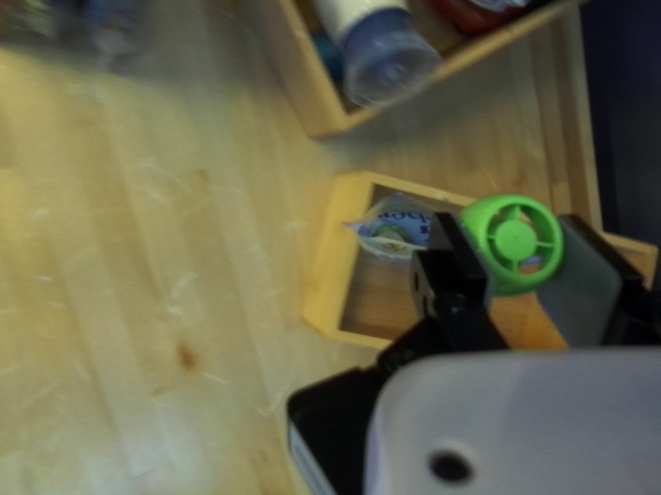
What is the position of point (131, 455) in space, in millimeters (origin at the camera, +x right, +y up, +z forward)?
(-147, -155, 356)

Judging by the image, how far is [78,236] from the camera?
12.76 inches

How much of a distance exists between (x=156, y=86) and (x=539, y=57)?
36.7 centimetres

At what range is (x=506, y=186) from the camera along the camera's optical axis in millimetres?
480

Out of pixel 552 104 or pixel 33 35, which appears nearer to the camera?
pixel 33 35

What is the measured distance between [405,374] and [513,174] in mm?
446

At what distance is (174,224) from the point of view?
35.1 centimetres

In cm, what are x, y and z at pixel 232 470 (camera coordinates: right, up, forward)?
(-7.9, -18.0, 39.2)

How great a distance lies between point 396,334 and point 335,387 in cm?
32.1

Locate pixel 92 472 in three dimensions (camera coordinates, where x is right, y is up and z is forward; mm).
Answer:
(-171, -162, 346)

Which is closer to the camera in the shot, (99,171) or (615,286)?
(615,286)

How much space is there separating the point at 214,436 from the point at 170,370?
0.067 meters

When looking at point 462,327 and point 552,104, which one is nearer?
point 462,327

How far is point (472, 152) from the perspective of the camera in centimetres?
45.8

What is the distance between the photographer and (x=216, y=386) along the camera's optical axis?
0.378 m

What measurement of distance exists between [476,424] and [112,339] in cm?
32.6

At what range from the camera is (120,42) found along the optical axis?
0.282 m

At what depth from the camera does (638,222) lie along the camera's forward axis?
671 mm

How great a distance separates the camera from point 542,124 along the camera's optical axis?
19.34 inches

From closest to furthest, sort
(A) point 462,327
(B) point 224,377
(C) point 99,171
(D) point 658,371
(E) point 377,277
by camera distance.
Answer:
(D) point 658,371 → (A) point 462,327 → (C) point 99,171 → (B) point 224,377 → (E) point 377,277

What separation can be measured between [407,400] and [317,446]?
2.5cm

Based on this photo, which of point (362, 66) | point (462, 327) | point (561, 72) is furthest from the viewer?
point (561, 72)

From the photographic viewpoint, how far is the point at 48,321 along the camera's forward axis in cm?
32.2
